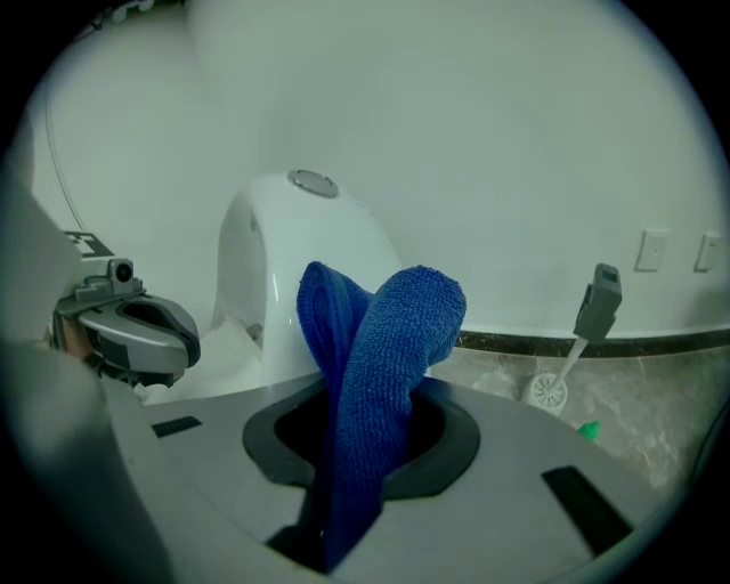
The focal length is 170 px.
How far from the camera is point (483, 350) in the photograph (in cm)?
49.3

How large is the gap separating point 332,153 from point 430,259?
395 millimetres

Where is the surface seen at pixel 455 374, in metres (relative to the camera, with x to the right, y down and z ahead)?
(0.297, 0.281, 0.492)

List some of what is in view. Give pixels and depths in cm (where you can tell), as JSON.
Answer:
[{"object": "toilet brush", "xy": [598, 305]}, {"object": "blue cloth", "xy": [388, 332], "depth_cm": 7.0}]

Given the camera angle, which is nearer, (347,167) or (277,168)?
(347,167)

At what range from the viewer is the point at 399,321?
73 millimetres

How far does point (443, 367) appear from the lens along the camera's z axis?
532 mm

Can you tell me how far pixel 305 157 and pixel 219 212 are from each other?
51.2 cm

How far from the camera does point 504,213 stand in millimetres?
286

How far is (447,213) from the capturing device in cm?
35.8

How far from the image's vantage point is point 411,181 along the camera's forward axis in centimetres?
35.2

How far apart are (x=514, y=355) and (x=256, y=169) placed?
47.07 inches

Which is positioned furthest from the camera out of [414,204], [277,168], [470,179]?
[277,168]

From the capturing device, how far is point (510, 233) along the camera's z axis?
11.90 inches

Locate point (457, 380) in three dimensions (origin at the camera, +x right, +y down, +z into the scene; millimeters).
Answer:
(299, 294, 475)

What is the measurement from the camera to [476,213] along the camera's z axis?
1.053 feet

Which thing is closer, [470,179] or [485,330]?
[470,179]

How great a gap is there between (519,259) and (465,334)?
286 millimetres
